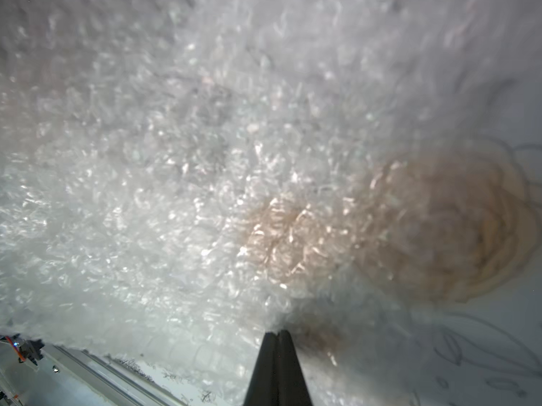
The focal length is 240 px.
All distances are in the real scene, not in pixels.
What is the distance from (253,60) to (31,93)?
0.103m

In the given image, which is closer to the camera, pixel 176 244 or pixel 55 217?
pixel 176 244

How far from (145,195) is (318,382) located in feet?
0.328

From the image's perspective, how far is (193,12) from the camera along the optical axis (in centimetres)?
6.7

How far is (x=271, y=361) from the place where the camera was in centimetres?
7.5

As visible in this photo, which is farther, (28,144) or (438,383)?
(28,144)

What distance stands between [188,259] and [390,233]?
7.7 cm

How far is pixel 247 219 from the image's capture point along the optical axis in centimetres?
8.3

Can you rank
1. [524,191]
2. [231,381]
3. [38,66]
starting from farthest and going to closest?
[231,381] > [38,66] > [524,191]

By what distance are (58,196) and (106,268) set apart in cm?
4.1

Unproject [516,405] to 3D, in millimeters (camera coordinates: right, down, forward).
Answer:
(68, 53, 65)

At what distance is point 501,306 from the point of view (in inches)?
2.33

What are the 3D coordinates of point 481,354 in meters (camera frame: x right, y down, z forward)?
(0.058, 0.039, 0.065)

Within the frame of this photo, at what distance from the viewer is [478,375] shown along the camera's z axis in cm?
6.7

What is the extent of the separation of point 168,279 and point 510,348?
12.1 centimetres

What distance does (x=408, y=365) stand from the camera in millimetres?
76

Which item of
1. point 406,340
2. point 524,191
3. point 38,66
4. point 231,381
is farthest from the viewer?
point 231,381

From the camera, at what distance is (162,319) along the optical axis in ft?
0.416

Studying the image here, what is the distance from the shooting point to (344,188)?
2.65 inches

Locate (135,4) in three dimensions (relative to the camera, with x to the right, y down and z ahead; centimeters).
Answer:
(-4.0, -5.4, 7.2)

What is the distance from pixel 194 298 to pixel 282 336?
0.045 metres

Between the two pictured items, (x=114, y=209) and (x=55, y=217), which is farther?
(x=55, y=217)

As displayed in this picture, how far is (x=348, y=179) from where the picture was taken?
66 millimetres
